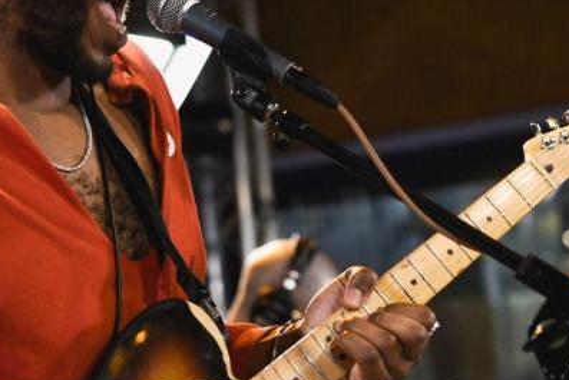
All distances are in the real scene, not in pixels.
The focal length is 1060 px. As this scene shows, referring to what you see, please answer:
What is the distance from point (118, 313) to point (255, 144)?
3.93m

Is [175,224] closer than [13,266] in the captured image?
No

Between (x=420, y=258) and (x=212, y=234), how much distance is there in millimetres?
3394

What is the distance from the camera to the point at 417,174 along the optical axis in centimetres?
574

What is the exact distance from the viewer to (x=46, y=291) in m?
1.46

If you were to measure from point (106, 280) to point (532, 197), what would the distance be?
2.69 feet

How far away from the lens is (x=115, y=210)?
1.74m

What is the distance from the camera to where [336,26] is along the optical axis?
590cm

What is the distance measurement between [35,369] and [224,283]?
4.22 meters

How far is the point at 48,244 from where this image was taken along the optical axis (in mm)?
1483

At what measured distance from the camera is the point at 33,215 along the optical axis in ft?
4.85

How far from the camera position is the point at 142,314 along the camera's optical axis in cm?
158

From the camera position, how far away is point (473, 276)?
18.7 feet

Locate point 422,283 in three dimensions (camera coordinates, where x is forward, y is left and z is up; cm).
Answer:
(192, -24, -16)

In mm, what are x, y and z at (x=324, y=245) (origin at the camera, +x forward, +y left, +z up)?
(5955, -215, -308)

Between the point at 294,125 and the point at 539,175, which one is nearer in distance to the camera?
the point at 294,125

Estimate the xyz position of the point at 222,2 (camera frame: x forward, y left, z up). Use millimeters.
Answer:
(5948, 348, 1058)

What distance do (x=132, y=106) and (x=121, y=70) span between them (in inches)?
2.8

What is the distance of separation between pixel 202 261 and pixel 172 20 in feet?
1.62

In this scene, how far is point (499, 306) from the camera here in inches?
223
